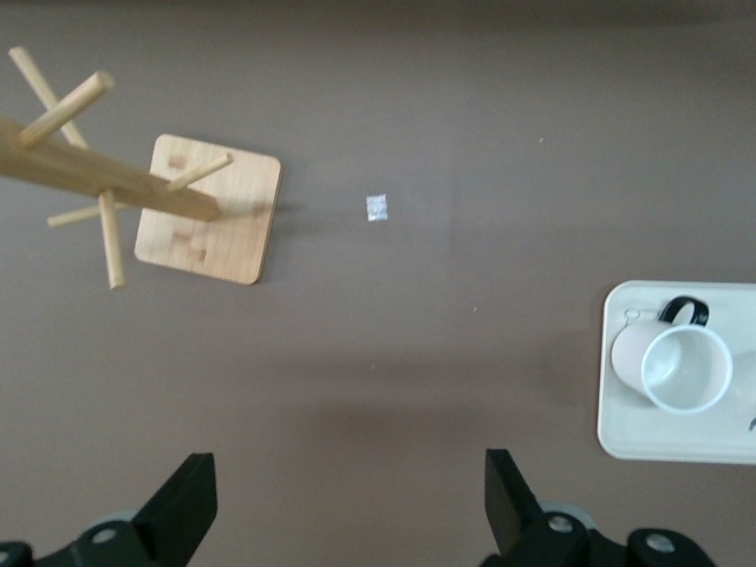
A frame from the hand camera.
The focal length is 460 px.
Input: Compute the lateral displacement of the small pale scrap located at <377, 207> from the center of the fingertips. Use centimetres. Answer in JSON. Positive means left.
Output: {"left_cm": -0.4}
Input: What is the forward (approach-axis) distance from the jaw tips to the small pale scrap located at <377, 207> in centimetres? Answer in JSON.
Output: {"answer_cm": 41.4}
